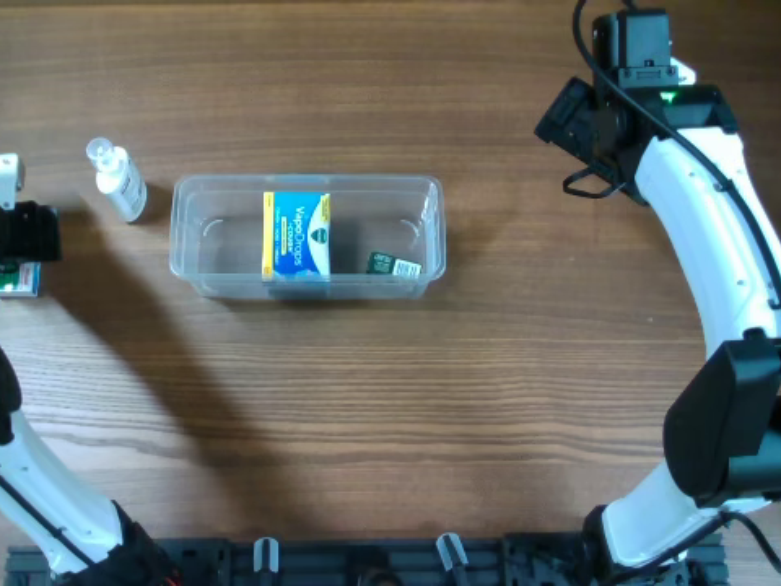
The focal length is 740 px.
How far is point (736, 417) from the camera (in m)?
0.444
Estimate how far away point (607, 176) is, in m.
0.744
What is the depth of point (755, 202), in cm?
50.6
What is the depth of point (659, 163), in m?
0.543
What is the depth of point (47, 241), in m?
0.868
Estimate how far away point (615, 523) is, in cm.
66.8
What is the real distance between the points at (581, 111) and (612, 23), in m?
0.122
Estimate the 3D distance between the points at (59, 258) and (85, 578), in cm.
37.1
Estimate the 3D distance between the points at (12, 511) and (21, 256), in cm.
35.0
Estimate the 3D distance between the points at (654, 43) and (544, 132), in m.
0.176
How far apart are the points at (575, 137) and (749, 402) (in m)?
0.379
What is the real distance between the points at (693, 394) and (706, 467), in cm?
4.6
